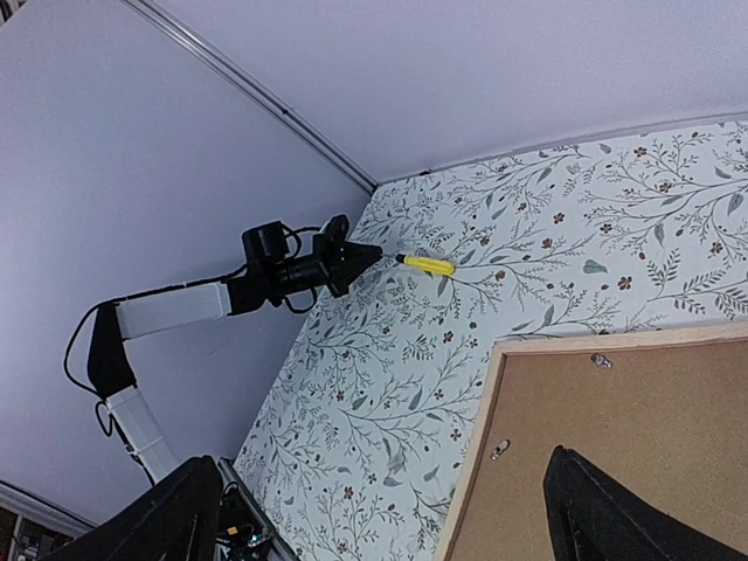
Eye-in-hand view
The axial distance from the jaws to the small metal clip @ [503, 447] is 0.19m.
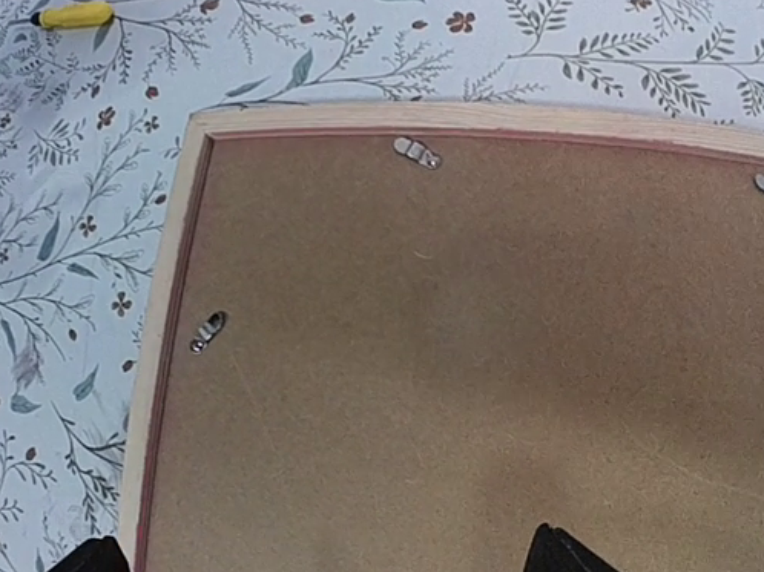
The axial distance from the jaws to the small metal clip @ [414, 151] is 0.18m.
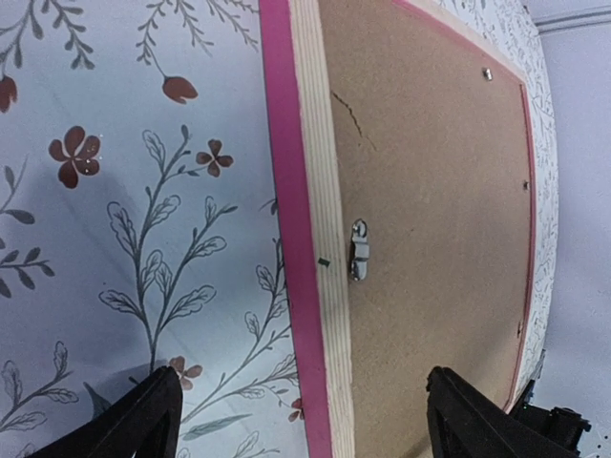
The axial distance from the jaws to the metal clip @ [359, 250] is 0.05m.
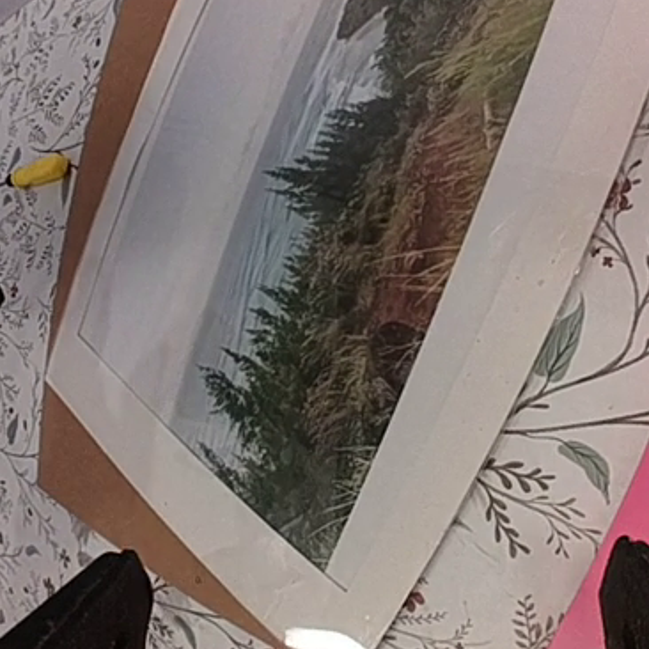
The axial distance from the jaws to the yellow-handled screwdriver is 0.37m.
